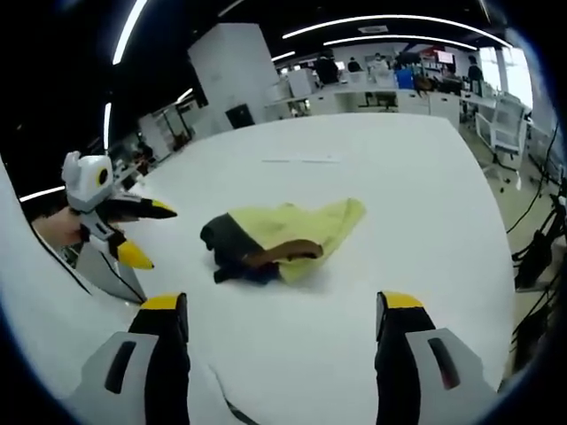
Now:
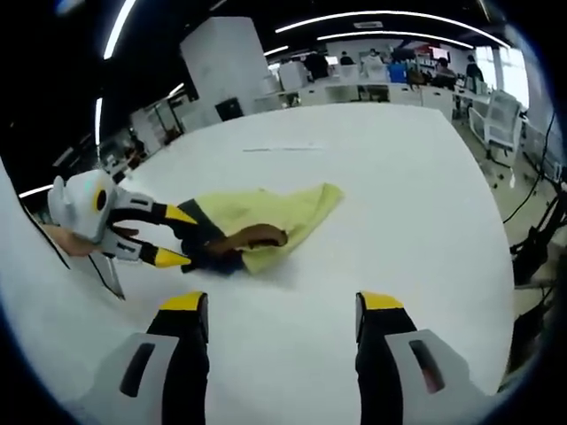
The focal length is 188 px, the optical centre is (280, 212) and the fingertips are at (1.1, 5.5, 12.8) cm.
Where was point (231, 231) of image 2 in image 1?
[270, 245]
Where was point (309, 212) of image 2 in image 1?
[336, 226]
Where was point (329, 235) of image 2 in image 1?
[355, 247]
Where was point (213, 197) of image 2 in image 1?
[248, 212]
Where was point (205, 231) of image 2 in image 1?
[243, 244]
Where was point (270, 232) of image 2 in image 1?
[309, 246]
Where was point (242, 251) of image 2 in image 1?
[278, 262]
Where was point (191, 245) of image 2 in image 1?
[227, 258]
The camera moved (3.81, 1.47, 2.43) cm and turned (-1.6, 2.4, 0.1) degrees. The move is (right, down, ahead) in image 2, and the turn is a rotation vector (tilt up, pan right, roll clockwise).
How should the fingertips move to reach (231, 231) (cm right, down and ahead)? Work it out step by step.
Match in image 1: (270, 245)
Lens distortion: small
Without the rotation = (270, 245) rotated by (1.6, -2.4, -0.1) degrees = (262, 240)
Parallax in x = 262 - 231 = 31 px
Pixels from centre = 262 - 280 = -18 px
Depth = (focal length × move right - pixels from centre × move ahead) / parallax = (188 × 3.81 - (-18) × 2.43) / 31 = (716.28 - (-43.74)) / 31 = 760.02 / 31 = 24.5 cm
Right of the camera = (x - centre x) × depth / focal length = (231 - 280) × 24.5 / 188 = -6.4 cm
Down from the camera = (y - centre y) × depth / focal length = (231 - 212) × 24.5 / 188 = 2.5 cm
From the fingertips = (right, down, depth) - fingertips = (-6.4, 2.5, 24.5) - (1.1, 5.5, 12.8) = (-7.5, -3.0, 11.7) cm
Between the fingers? no
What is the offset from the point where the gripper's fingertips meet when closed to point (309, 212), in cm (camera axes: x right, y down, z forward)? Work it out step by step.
Match in image 1: (336, 226)
Lens distortion: too large to triangulate
Depth by eye ≈ 29.4 cm
Right of the camera = (x - centre x) × depth / focal length = (309 - 280) × 29.4 / 188 = 4.5 cm
Down from the camera = (y - centre y) × depth / focal length = (212 - 212) × 29.4 / 188 = 0.0 cm
From the fingertips = (right, down, depth) - fingertips = (4.5, 0.0, 29.4) - (1.1, 5.5, 12.8) = (3.4, -5.5, 16.6) cm
Between the fingers? no
